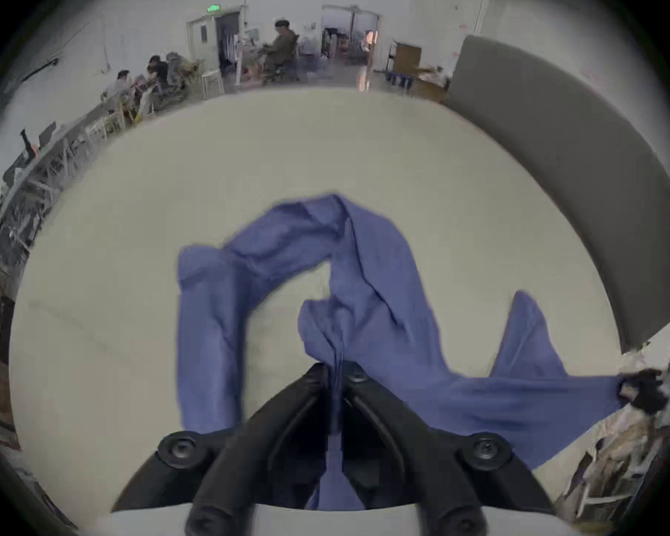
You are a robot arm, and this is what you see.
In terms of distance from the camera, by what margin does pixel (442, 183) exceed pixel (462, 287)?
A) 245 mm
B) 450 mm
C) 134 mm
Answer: C
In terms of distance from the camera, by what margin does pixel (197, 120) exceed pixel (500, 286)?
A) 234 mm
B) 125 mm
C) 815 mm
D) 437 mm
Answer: A
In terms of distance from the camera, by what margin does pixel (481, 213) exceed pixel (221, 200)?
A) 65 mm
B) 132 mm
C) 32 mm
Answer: A
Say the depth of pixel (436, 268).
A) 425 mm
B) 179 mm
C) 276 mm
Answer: C
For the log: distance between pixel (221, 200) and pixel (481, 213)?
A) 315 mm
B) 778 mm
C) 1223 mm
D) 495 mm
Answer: D
